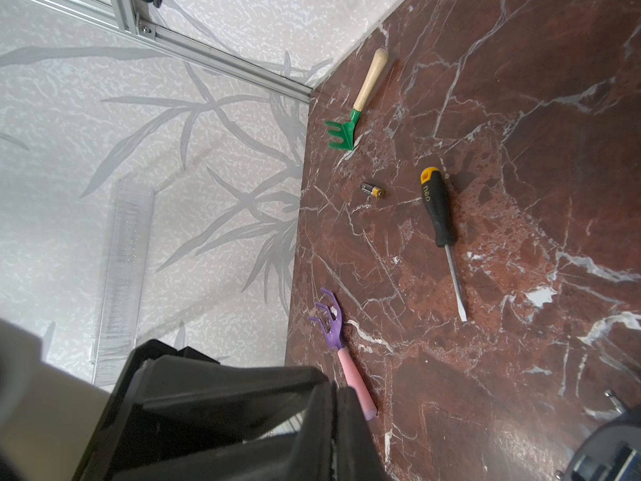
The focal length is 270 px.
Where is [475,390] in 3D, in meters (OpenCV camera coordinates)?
(0.152, 0.137, 0.257)

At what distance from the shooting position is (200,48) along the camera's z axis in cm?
61.8

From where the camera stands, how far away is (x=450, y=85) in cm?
31.3

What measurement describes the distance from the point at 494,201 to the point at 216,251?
2.000ft

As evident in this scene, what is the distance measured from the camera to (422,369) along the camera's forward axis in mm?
315

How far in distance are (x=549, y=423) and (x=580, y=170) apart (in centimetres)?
18.5

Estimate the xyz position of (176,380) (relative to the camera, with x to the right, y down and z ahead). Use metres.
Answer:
(-0.064, 0.058, 0.123)

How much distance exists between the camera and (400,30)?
40.1 cm

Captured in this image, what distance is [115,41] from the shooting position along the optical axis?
1.881 feet

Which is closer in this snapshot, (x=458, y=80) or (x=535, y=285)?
(x=535, y=285)

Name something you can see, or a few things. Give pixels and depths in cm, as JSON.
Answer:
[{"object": "screwdriver", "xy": [440, 212], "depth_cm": 28.9}, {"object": "purple-and-pink fork", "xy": [341, 346], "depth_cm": 45.1}, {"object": "bench", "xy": [539, 124], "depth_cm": 22.6}, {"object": "battery", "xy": [372, 190], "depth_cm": 40.6}, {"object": "green rake", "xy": [348, 128], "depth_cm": 50.3}]

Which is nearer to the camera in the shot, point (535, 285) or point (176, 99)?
point (535, 285)

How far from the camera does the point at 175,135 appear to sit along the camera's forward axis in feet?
2.08

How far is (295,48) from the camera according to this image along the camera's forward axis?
1.948 ft

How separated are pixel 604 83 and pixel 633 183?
0.07 metres

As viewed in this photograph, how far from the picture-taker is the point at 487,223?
0.26 metres

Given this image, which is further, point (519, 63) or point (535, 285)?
point (519, 63)

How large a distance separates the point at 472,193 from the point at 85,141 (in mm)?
710
